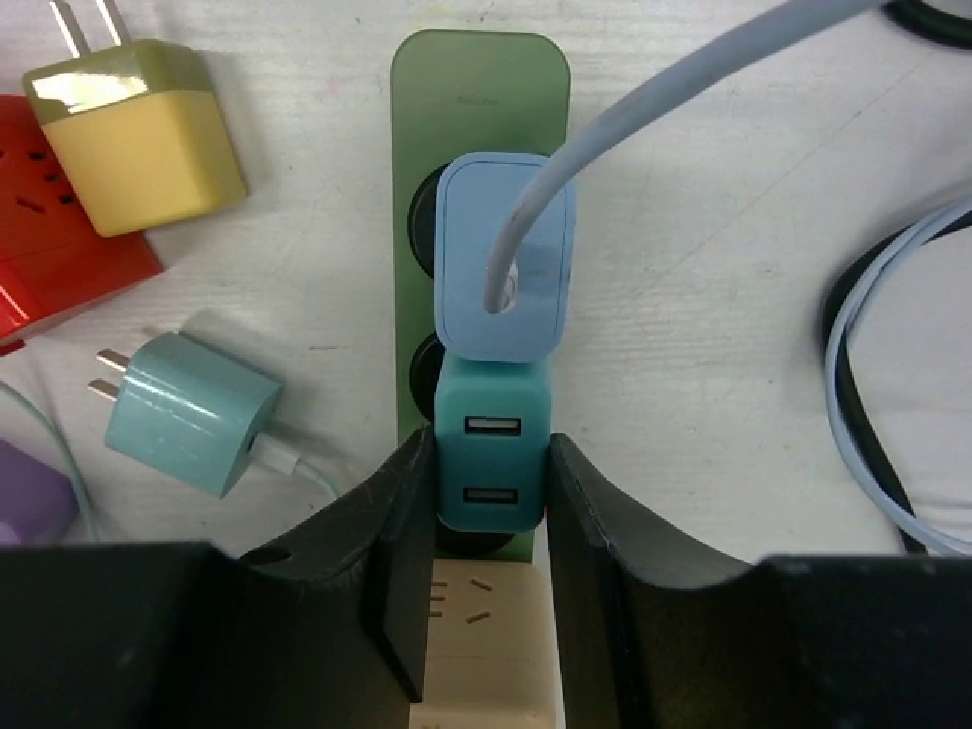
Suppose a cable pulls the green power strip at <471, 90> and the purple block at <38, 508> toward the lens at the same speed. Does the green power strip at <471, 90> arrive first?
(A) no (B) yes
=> B
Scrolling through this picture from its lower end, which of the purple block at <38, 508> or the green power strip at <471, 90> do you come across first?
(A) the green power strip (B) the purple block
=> B
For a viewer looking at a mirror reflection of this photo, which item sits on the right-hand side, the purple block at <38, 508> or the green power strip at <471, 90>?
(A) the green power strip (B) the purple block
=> B
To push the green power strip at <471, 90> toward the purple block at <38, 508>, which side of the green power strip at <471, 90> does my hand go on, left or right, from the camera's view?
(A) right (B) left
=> A
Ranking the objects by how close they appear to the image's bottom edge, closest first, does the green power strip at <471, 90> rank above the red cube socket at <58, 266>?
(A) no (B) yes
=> A
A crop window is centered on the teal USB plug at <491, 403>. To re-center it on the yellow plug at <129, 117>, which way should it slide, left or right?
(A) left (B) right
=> A
